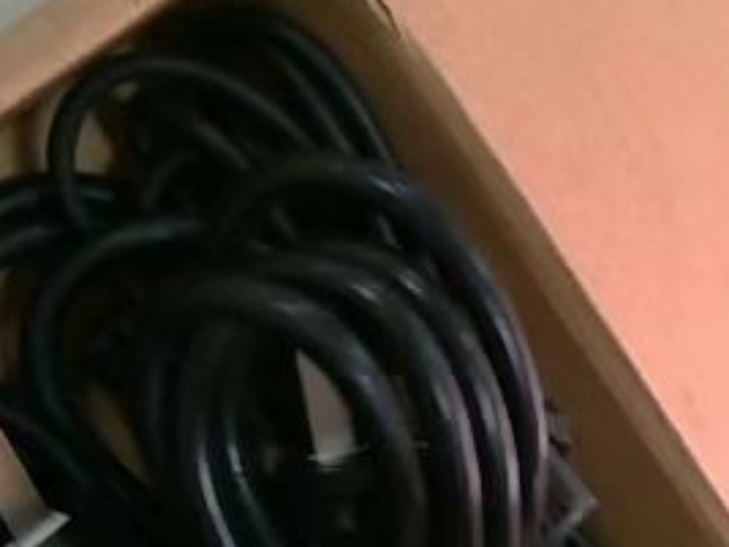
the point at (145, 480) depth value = 18 cm
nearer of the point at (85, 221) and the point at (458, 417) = the point at (458, 417)
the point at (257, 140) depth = 18 cm
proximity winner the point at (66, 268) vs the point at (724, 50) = the point at (66, 268)
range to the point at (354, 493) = 15 cm
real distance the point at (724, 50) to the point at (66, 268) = 16 cm
